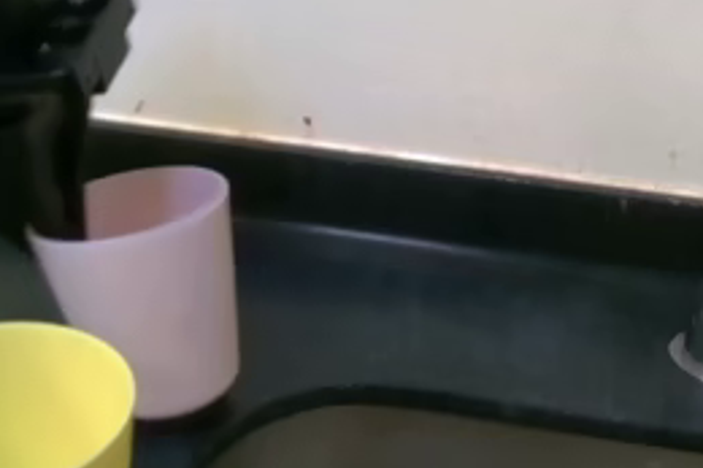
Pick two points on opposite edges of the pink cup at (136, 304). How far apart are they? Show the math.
True size ≈ 9.5 cm
Edge pixels: (126, 173), (145, 419)
Size in the image = √((145 - 126)² + (419 - 173)²) = 247 px
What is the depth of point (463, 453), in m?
0.36
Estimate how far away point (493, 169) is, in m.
0.49
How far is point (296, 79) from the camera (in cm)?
49.2
